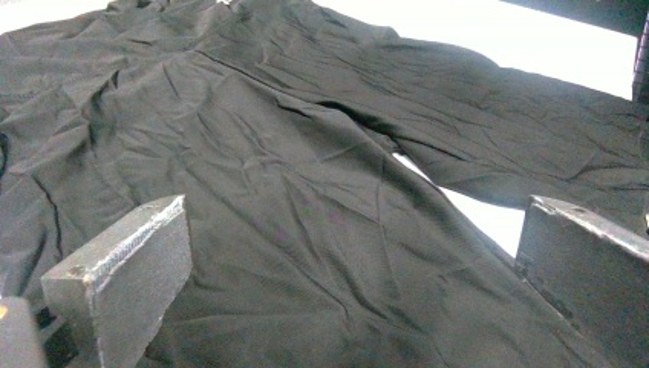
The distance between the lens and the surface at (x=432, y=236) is 0.175 m.
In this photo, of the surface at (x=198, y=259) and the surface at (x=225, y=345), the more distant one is the surface at (x=198, y=259).
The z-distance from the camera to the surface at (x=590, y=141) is 0.255 m.
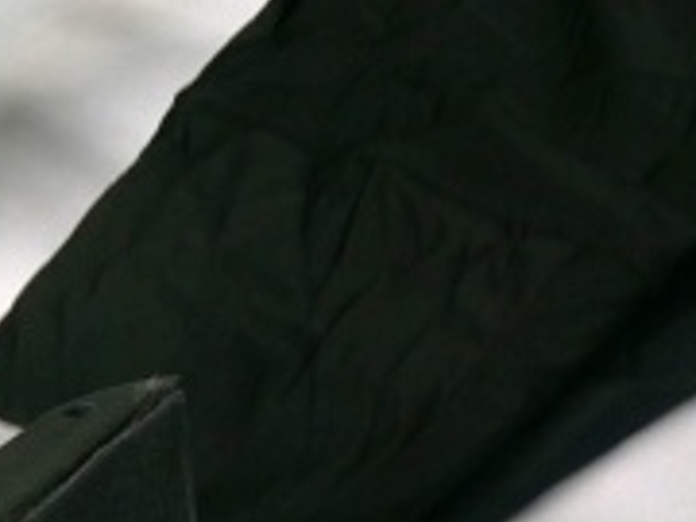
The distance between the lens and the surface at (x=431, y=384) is 0.205 m.
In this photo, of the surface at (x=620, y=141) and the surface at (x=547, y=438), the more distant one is the surface at (x=620, y=141).
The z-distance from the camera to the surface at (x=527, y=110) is 0.254 m.
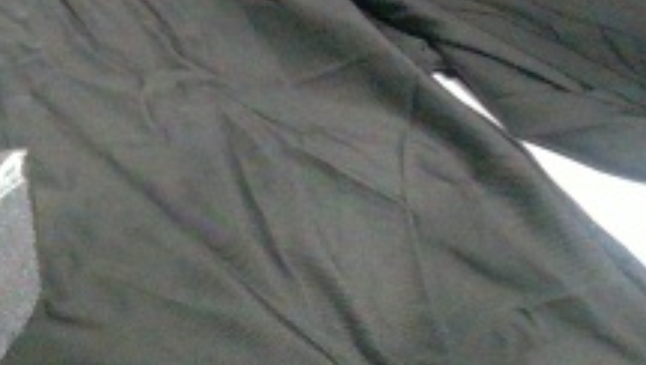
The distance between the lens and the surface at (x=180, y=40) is 0.212 m.
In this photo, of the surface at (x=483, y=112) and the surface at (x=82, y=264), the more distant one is the surface at (x=483, y=112).
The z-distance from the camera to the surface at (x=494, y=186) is 0.191 m.
